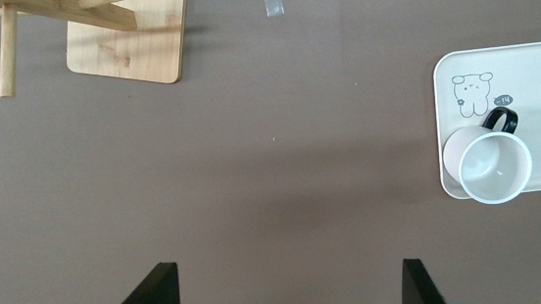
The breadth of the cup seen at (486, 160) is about 0.095 m.
